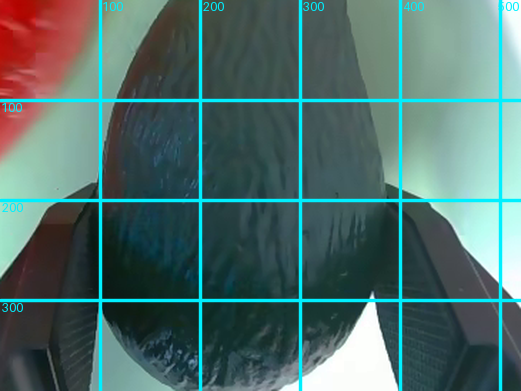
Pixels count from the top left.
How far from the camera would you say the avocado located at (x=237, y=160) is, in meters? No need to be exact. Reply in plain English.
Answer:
I'd estimate 0.09 metres.
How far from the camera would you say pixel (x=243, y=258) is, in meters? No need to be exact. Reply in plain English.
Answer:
Depth: 0.09 metres.
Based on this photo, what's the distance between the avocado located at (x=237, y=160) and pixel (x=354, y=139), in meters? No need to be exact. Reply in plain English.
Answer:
~0.02 metres
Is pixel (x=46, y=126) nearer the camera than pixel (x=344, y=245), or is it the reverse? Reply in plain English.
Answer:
Should be pixel (x=344, y=245).
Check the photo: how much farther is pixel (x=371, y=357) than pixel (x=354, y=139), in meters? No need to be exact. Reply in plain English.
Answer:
Around 0.06 metres, I think.
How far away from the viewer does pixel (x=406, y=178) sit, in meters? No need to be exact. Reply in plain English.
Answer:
Looks like 0.14 metres.
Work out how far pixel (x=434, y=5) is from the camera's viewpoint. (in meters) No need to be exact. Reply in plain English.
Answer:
The depth is 0.13 metres.
